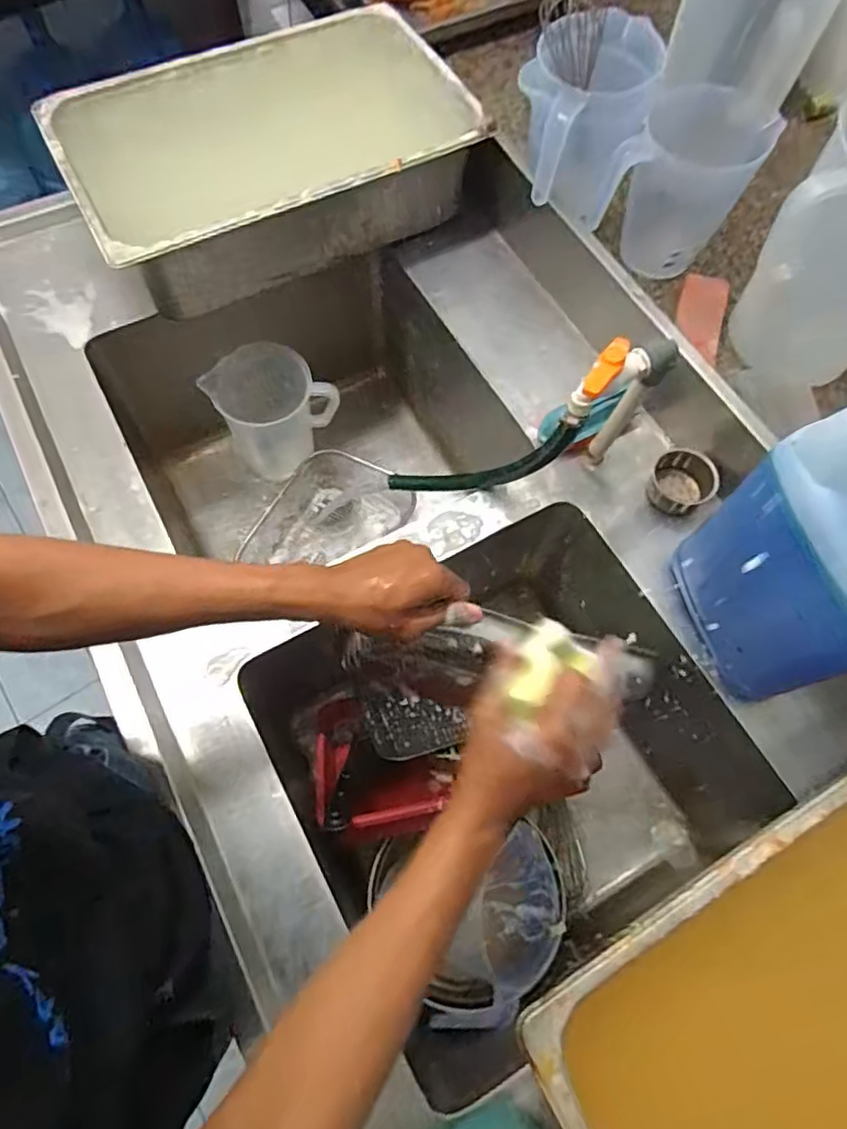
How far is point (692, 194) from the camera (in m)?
0.75
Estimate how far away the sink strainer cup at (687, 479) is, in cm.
75.2
